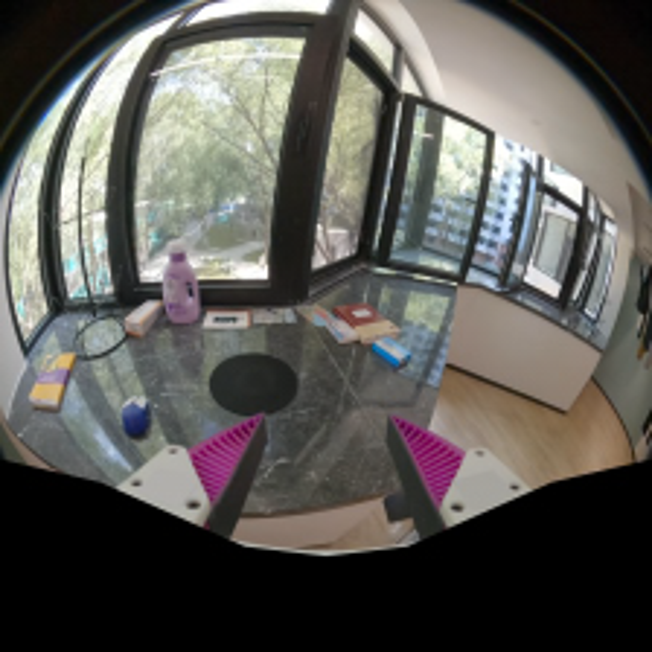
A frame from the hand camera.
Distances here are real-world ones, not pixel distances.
- Distance from the spot at pixel (374, 132) to the spot at pixel (371, 213)? Use a full sentence.
- A string stretched from the spot at pixel (371, 213) to the spot at pixel (374, 132) would measure 494 mm.
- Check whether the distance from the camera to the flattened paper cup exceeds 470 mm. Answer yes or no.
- There isn't a flattened paper cup in this view.
- Give a pixel on a dark round mat, and its distance along the optical axis in millimeters.
- (254, 379), 601 mm
- i need the depth for the spot at pixel (502, 298)
Use a full sentence.
- The estimated depth of the spot at pixel (502, 298) from the camera is 1684 mm.
- Give a pixel on the pink bottle, and its distance along the optical axis in millimeters.
- (181, 286), 693 mm
